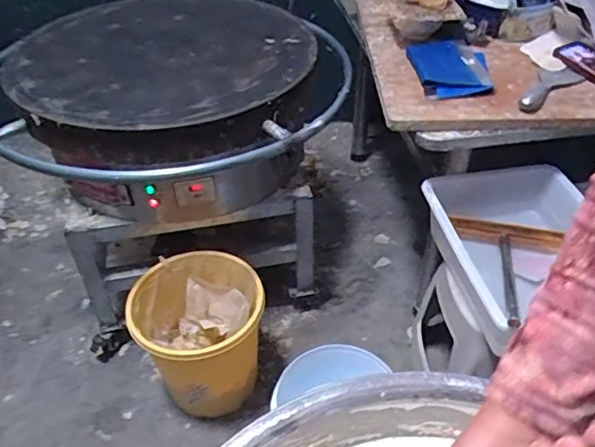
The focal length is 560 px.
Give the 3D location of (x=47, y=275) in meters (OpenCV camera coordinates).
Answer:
(-0.678, 0.143, 1.554)

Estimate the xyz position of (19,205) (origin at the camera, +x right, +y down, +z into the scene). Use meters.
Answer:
(-0.877, -0.056, 1.817)

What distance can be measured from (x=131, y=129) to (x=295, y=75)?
0.305 m

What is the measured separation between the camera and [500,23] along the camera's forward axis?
43.43 inches

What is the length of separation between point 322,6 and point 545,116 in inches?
39.09

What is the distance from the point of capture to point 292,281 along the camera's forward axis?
135.9cm

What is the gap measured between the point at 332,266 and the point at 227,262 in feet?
1.292

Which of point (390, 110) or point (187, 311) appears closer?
point (390, 110)

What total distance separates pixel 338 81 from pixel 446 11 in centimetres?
24.6

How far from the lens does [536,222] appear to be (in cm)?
105.5

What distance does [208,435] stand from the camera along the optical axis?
113.5cm

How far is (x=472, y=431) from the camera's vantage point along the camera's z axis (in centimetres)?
37.9

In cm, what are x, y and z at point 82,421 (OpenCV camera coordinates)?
(-44.4, 41.0, 117.0)

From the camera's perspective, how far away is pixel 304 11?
169.7 centimetres

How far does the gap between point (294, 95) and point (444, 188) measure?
0.326 m

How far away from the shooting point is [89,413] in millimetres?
1184

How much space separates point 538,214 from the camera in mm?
1055

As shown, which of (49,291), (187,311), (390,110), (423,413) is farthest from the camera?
(49,291)

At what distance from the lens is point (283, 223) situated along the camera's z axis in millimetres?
1521

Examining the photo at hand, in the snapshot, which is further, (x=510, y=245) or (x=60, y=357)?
(x=60, y=357)

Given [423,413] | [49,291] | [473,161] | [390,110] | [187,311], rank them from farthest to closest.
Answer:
[49,291] > [187,311] > [473,161] > [390,110] > [423,413]

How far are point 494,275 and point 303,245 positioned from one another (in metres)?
0.414

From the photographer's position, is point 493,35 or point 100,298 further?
point 100,298
